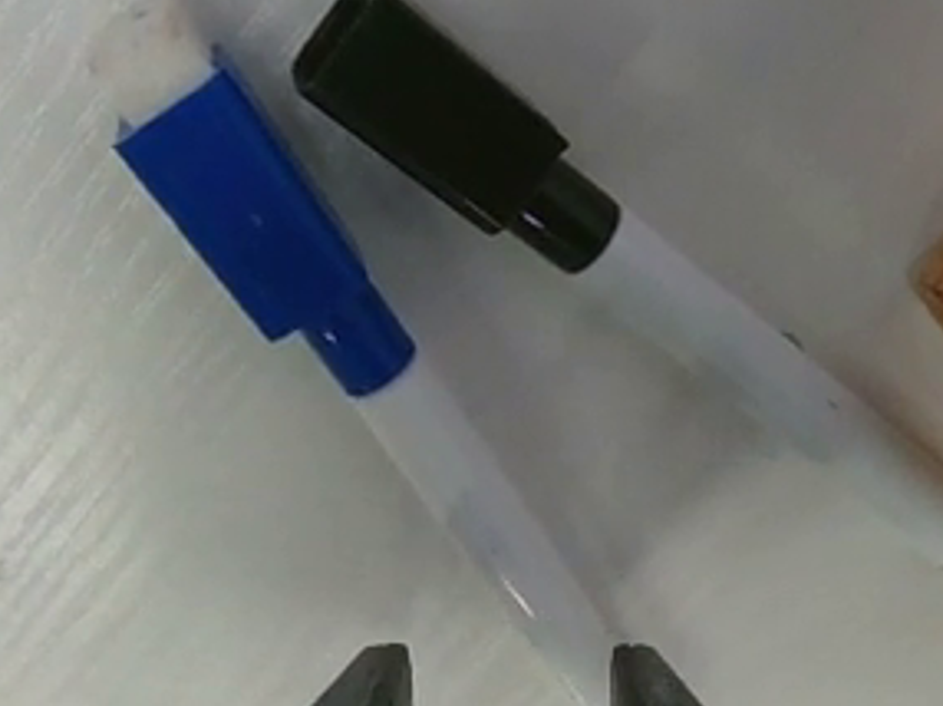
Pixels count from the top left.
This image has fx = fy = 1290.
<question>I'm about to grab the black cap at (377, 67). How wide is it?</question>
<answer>1.2 centimetres</answer>
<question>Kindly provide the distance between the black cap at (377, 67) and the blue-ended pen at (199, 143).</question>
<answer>1.7 centimetres</answer>
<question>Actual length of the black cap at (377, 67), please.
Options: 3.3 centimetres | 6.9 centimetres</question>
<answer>3.3 centimetres</answer>
